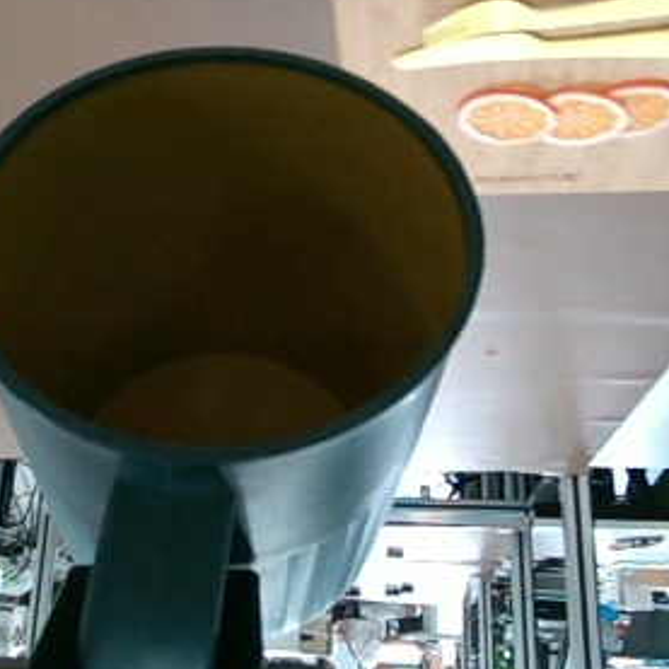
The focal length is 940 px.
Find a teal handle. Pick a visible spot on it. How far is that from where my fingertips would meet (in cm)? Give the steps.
Where the fingertips would meet: pixel (159, 656), depth ≈ 16.4 cm
Teal handle: pixel (158, 571), depth ≈ 12.3 cm
Forward = object depth - fingertip depth = 12.3 - 16.4 = -4.1 cm
Right of the fingertips ≈ 0.3 cm
Down from the fingertips ≈ -2.7 cm
Total distance = sqrt(forward^2 + right^2 + down^2) = sqrt((-4.1)^2 + 0.3^2 + (-2.7)^2) = 4.9 cm
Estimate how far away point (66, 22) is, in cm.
54.4
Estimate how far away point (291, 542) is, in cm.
14.5
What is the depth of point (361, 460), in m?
0.132
